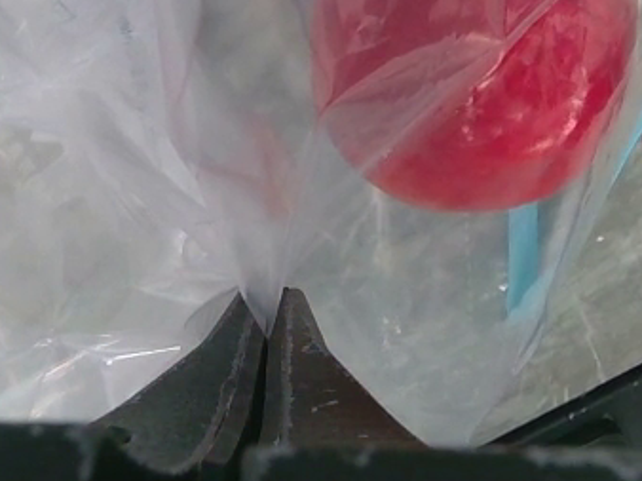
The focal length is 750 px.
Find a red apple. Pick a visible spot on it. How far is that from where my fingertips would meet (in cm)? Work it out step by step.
Where the fingertips would meet: pixel (277, 302), depth ≈ 14.9 cm
Red apple: pixel (475, 14), depth ≈ 16.1 cm
Ahead = object depth - fingertip depth = 16.1 - 14.9 = 1.2 cm
Right of the fingertips ≈ 4.3 cm
Down from the fingertips ≈ -6.1 cm
Distance = sqrt(ahead^2 + right^2 + down^2) = sqrt(1.2^2 + 4.3^2 + (-6.1)^2) = 7.6 cm
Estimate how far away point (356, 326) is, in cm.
27.3
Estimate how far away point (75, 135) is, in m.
0.213
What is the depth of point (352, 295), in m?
0.264
